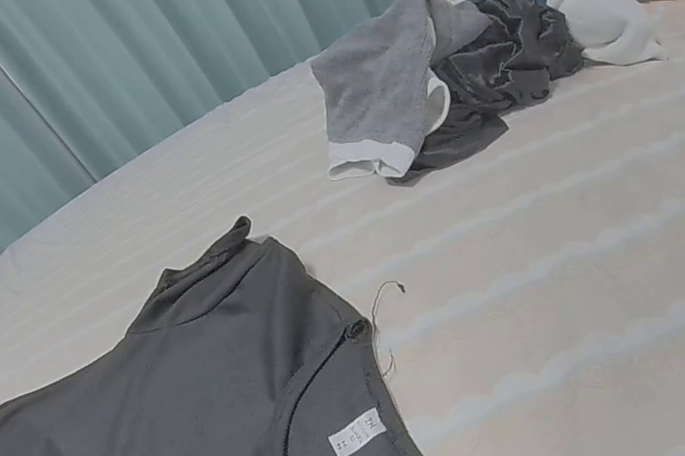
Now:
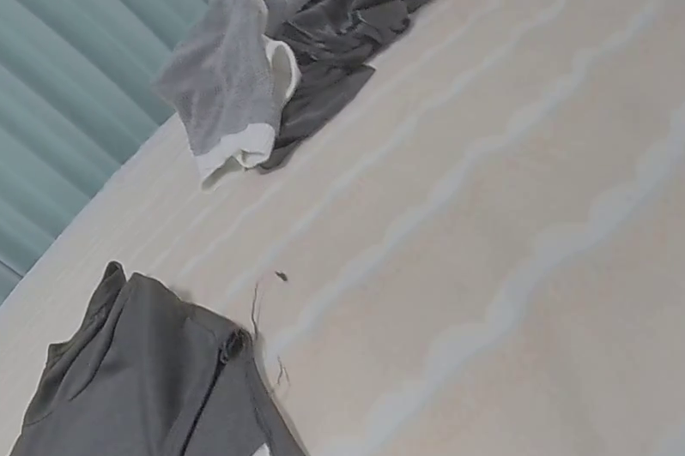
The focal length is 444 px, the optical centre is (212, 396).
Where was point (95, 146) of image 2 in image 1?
[201, 74]
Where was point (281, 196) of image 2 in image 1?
[406, 215]
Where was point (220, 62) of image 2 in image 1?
[380, 71]
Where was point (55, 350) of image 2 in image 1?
[169, 274]
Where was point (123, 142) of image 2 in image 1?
[228, 78]
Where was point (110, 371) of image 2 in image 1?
[230, 310]
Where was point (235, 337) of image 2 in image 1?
[359, 323]
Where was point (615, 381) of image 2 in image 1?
[601, 436]
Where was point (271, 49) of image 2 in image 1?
[433, 85]
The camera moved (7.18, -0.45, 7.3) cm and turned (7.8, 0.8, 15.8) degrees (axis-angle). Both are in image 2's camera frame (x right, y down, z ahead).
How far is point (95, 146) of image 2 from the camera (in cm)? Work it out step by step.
Match in image 1: (201, 74)
Lens distortion: too large to triangulate
Estimated depth ≈ 141.2 cm
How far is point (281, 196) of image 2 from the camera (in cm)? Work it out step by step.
Match in image 1: (406, 215)
Lens distortion: too large to triangulate
Estimated depth ≈ 29.8 cm
